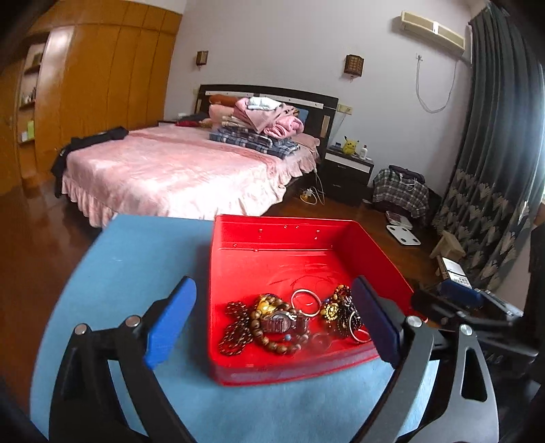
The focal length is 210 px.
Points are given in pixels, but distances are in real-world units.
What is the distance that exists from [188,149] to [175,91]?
2.621m

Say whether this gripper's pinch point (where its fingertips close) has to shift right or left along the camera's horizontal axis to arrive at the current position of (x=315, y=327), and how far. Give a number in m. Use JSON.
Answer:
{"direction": "right", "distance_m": 0.053}

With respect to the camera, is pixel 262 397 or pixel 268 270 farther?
pixel 268 270

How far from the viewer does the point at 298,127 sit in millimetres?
1367

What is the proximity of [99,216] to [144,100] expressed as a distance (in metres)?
2.867

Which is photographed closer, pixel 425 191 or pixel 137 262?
pixel 137 262

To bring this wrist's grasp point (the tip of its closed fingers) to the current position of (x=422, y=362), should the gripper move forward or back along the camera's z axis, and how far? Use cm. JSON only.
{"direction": "back", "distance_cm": 8.6}

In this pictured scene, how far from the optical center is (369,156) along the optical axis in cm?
210.2

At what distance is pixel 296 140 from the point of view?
1.888 metres

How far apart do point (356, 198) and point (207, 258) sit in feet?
6.246

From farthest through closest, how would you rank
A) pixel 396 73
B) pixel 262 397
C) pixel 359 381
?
pixel 396 73 > pixel 359 381 > pixel 262 397

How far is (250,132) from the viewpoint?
1.292 m

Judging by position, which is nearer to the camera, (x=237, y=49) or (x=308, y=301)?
(x=308, y=301)

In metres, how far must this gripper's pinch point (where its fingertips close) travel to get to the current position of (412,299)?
0.115

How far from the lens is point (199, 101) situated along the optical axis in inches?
100.95

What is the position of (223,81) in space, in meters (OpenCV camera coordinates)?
(-0.690, -1.957, 2.348)

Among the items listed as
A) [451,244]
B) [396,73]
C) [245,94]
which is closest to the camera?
[451,244]

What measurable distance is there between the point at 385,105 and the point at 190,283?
8.117 ft

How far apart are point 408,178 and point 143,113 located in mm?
3768

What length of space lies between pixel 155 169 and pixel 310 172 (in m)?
1.519

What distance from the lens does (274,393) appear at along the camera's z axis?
0.161 metres

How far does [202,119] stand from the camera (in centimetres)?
218.7

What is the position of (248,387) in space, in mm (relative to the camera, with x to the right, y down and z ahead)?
(-26, 165, 163)

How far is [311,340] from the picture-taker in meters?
0.220

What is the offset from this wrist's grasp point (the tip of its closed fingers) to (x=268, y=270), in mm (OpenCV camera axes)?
(-8, 38, 193)

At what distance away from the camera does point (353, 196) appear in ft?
6.434

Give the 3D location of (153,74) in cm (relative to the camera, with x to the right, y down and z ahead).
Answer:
(-193.5, -239.6, 231.0)
